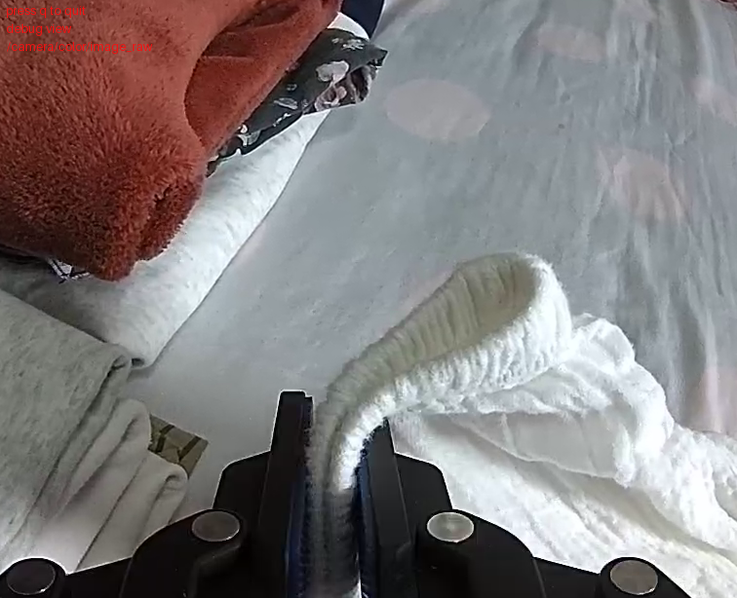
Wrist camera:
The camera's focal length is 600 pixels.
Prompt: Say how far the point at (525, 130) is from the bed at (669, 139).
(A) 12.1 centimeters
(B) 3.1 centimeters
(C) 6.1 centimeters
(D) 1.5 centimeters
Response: (A) 12.1 centimeters

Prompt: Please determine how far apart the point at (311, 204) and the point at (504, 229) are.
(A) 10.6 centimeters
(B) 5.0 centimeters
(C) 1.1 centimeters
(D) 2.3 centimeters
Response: (A) 10.6 centimeters

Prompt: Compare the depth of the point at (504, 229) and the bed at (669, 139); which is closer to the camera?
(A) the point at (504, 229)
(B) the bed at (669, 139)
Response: (A) the point at (504, 229)

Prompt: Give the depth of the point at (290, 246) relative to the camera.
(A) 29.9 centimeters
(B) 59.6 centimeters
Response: (A) 29.9 centimeters

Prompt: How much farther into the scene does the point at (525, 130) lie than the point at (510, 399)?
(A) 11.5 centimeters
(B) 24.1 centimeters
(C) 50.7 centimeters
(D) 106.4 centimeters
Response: (B) 24.1 centimeters

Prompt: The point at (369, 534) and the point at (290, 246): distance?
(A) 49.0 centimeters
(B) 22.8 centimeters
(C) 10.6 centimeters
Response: (B) 22.8 centimeters

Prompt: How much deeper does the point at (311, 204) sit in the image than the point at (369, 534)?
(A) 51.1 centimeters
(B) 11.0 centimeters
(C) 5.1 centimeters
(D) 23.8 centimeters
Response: (D) 23.8 centimeters

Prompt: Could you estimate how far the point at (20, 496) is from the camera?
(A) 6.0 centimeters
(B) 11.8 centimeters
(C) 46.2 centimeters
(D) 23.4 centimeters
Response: (B) 11.8 centimeters

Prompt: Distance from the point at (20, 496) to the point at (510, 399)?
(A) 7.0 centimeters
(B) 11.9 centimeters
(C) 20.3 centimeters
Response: (B) 11.9 centimeters

